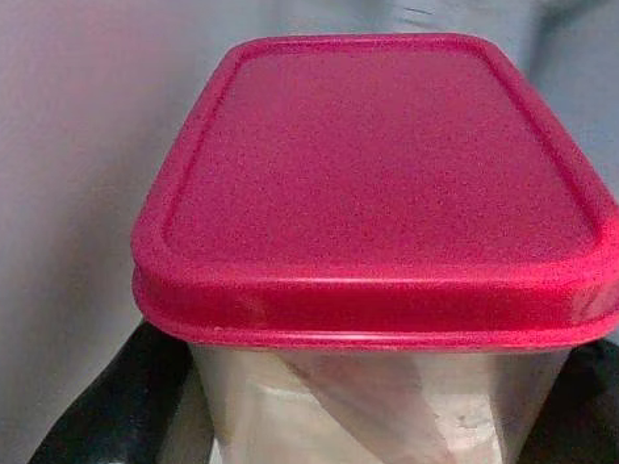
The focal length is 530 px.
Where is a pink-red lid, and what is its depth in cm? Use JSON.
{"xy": [379, 204], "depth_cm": 6.7}
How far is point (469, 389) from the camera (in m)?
0.069
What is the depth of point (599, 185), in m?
0.069
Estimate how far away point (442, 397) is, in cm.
7.0
